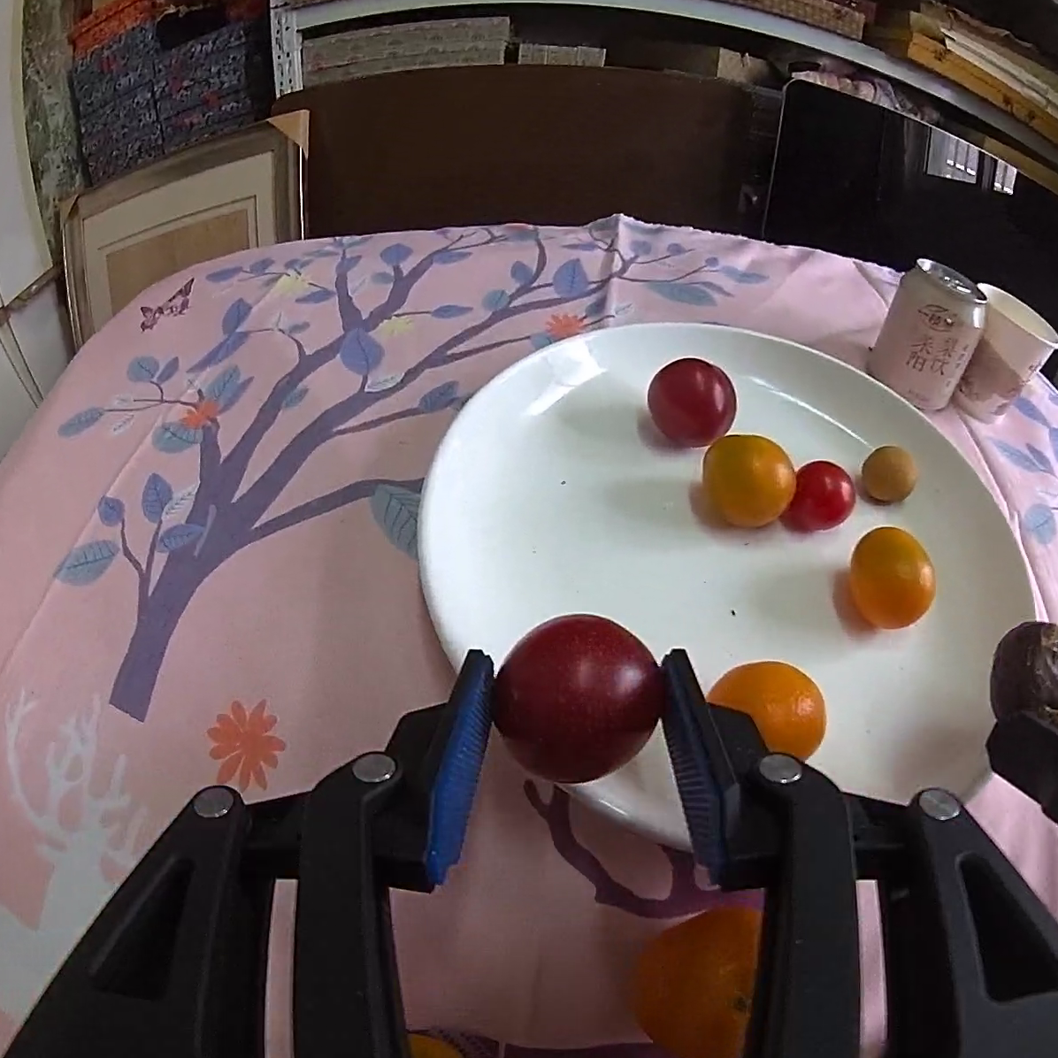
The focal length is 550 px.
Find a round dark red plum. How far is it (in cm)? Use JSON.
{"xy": [578, 698], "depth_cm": 10.7}
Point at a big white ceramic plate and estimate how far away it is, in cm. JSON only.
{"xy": [565, 517], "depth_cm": 22.0}
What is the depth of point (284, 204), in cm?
76.3
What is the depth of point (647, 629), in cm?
19.0
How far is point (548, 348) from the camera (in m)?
0.247
